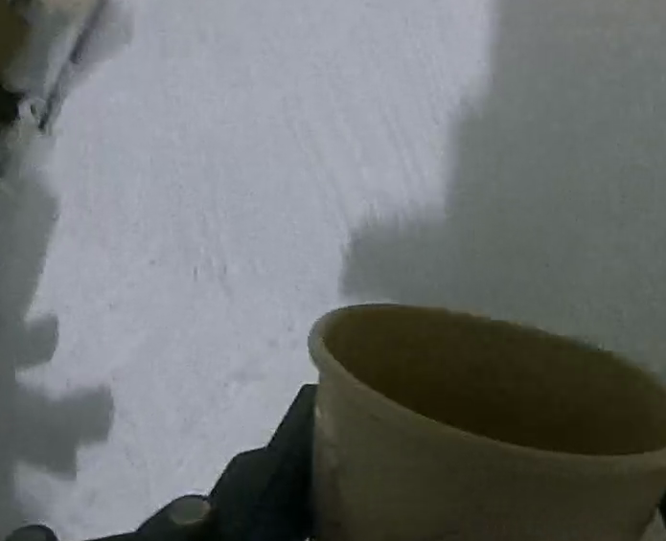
The tan paper cup seen at (476,520) vs the spot at pixel (227,73), which is nearer the lens? -> tan paper cup seen at (476,520)
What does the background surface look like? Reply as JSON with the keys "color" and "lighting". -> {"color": "whitish grey", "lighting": "partly in shadow"}
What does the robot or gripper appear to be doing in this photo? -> The gripper seems to be holding or grasping a cup.
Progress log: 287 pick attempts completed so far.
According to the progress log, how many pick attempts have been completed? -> The log says 287 pick attempts have been completed.
is the camera less than 10 centimeters away from the spot at pixel (413,195)
Write 1 for yes and 0 for no. -> 0
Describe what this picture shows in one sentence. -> A tan cup is seen up close beside dark gripper parts, in front of a pale surface with grey shadows across it.
